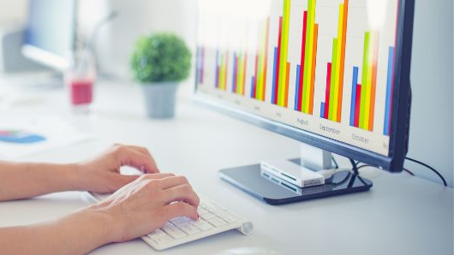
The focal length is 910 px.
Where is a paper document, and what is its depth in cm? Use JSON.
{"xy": [19, 136], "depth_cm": 176.6}
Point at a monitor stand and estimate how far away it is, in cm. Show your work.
Pixel: (295, 193)
Endpoints: (224, 180), (368, 180)
Span in the image = 368 − 224 = 144 px
Real span ≈ 22.2 cm
Distance = focal length × real span / span in the image = 910 × 22.2 / 144 = 140.3 cm
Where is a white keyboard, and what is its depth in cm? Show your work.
Pixel: (191, 227)
Endpoints: (95, 199), (251, 223)
Span in the image = √((251 − 95)² + (223 − 199)²) = 158 px
Real span ≈ 21.6 cm
Distance = focal length × real span / span in the image = 910 × 21.6 / 158 = 124.4 cm
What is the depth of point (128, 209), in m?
1.229
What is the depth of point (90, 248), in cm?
118.7
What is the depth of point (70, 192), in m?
1.434
